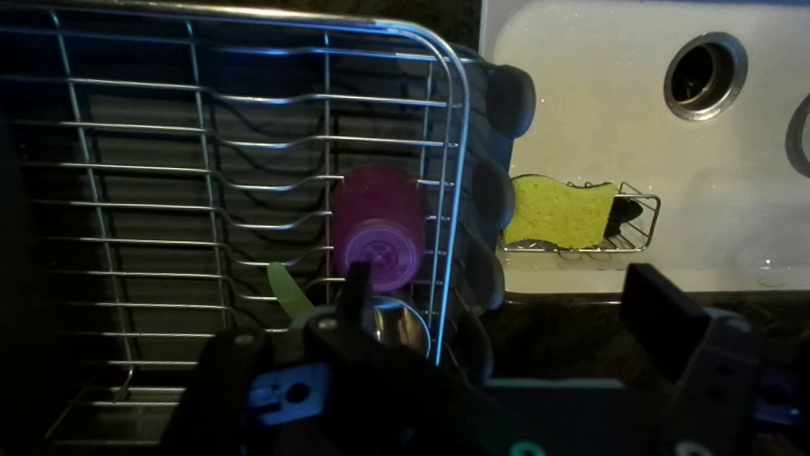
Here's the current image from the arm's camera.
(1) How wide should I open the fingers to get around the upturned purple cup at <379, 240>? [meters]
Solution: 0.065 meters
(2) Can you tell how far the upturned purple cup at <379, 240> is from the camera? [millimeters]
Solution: 290 millimeters
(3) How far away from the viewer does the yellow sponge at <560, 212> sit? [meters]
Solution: 0.500 meters
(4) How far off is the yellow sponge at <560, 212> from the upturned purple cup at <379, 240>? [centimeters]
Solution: 27.9 centimeters
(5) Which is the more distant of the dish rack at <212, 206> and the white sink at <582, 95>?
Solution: the white sink
